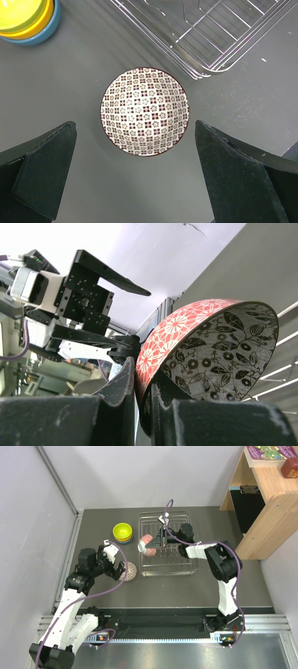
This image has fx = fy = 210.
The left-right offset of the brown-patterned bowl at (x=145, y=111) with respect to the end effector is 0.015 metres to the right.
